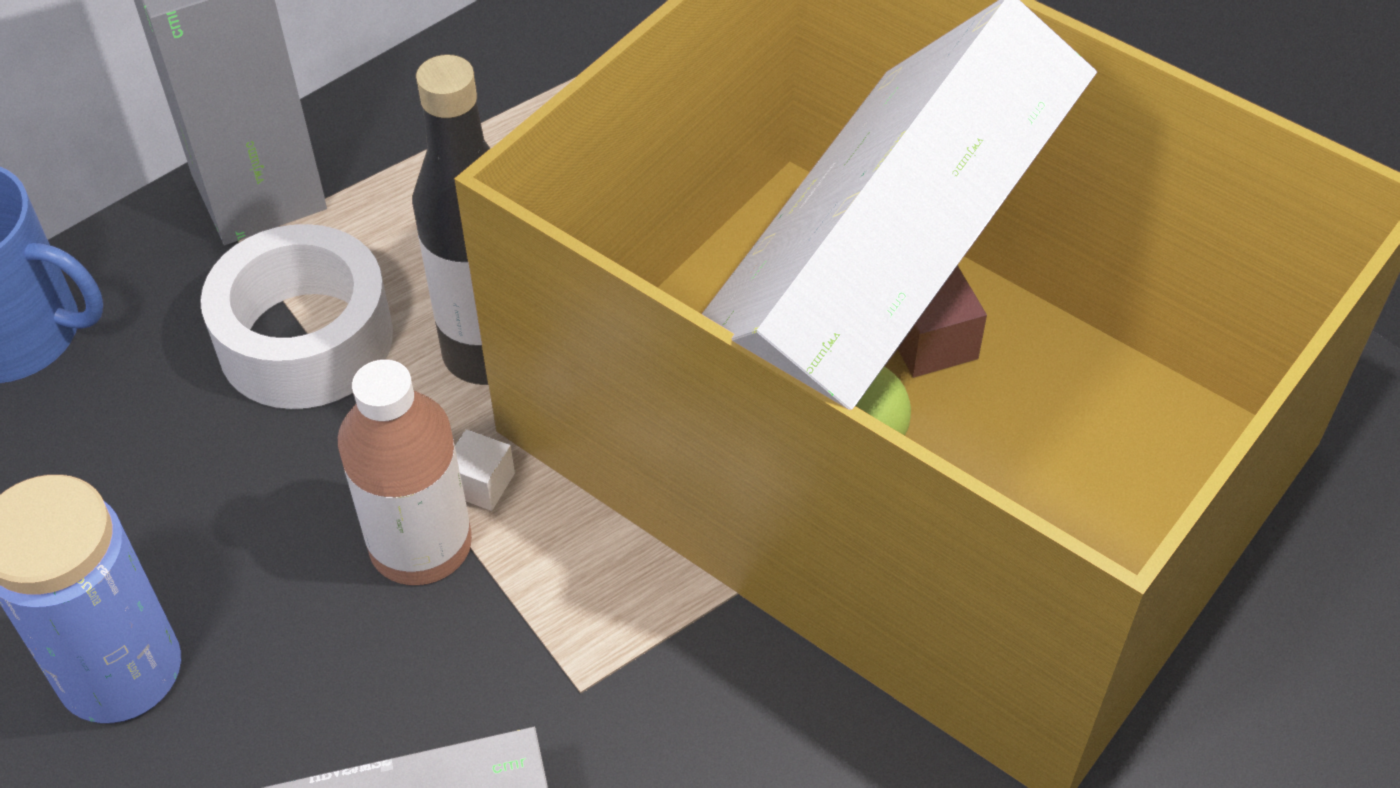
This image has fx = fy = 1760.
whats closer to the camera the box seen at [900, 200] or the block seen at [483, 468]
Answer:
The box
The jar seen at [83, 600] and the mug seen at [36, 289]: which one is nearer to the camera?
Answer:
The jar
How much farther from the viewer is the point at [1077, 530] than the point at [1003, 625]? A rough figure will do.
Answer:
19 centimetres
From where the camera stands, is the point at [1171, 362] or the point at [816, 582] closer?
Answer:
The point at [816, 582]
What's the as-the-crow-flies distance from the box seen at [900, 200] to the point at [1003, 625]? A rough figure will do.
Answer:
21 centimetres
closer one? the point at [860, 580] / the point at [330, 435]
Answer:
The point at [860, 580]
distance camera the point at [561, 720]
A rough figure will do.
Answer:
96 centimetres
